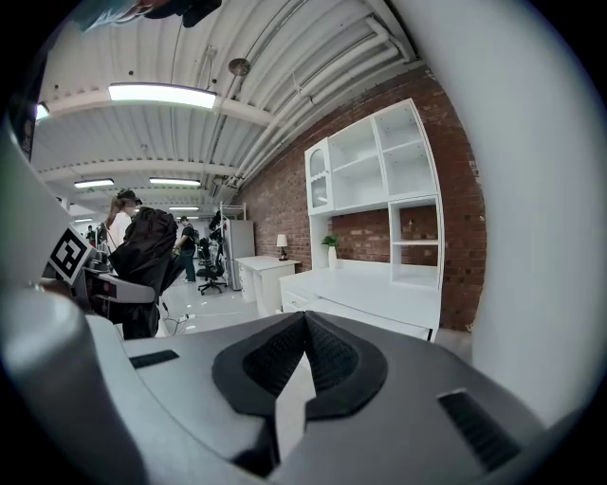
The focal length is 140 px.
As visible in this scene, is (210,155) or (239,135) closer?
(239,135)

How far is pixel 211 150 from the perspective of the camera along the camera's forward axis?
7.810ft

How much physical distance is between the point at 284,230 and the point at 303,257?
585mm

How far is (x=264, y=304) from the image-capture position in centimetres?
165.9

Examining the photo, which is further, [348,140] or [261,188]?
[261,188]

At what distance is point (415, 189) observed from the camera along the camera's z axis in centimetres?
84.5

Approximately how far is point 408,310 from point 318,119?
2.175 meters

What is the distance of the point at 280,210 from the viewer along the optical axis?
2.323m

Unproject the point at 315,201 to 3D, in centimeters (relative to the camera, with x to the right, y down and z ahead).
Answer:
(9.7, -35.2, 125.7)

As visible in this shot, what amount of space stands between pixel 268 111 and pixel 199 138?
56.26 inches

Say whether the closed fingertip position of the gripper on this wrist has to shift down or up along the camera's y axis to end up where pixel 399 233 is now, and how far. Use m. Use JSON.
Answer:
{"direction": "up", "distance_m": 0.103}

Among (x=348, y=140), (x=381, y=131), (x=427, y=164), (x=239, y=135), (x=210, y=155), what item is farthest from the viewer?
(x=210, y=155)

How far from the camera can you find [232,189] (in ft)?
12.675

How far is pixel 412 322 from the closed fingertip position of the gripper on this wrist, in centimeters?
55.4

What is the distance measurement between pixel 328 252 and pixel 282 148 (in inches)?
76.67

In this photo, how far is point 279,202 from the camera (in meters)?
2.334

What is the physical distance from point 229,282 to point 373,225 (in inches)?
122.00

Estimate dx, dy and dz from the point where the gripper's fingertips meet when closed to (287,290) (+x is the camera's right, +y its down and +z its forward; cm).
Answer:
(-11.9, 32.5, 93.8)

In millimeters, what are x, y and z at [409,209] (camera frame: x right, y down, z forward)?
(803, -236, 945)

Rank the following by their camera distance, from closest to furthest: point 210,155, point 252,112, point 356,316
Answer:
point 356,316, point 252,112, point 210,155

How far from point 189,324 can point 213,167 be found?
10.934 feet

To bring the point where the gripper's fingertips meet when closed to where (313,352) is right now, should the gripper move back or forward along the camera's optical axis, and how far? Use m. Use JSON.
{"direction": "back", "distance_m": 0.018}

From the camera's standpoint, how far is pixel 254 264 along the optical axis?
1.899 m

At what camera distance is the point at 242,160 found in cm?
301.2

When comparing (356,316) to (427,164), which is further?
(427,164)

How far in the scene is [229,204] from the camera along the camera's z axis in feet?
16.062

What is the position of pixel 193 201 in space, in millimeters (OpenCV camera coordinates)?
(-4504, -1585, 4827)
